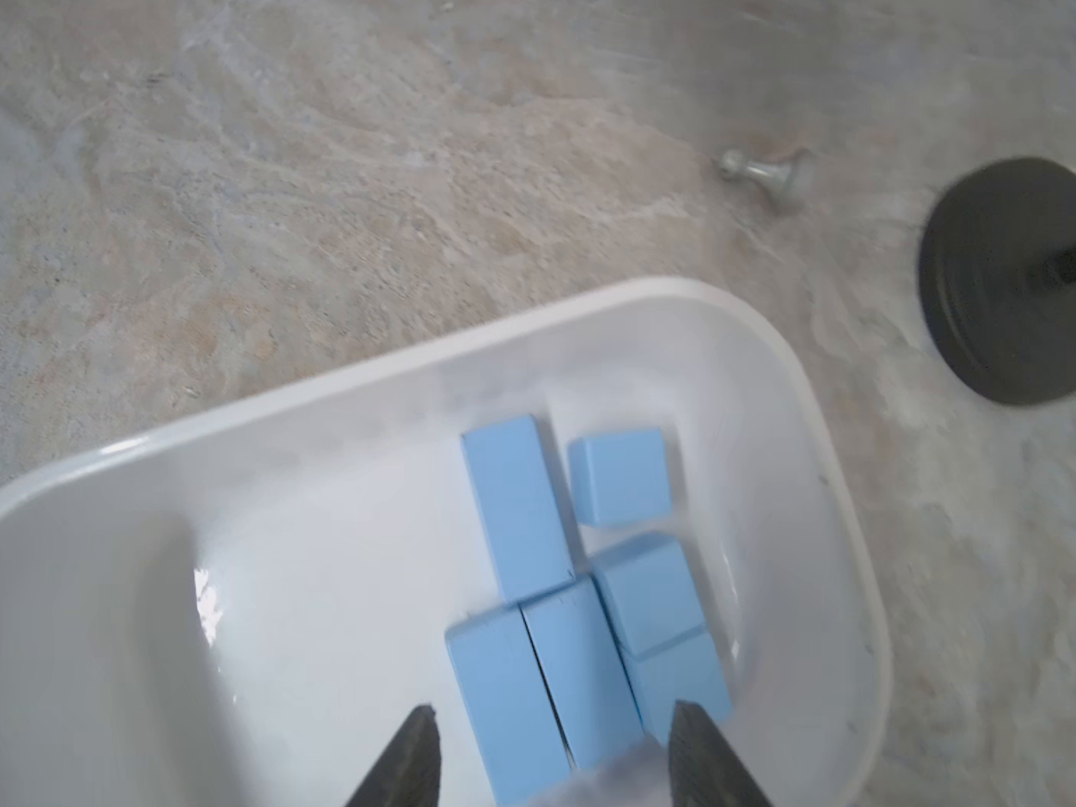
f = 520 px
1. For the longest reach from an image edge to the white tray near (88, 739), should the arm enter from the left or right edge?
a: left b: right
b: right
2. If something struck the white tray near (88, 739) on its left as seen in the photo, would the white tray near (88, 739) move toward the edge or the middle of the frame?
a: the edge b: the middle
b: the middle
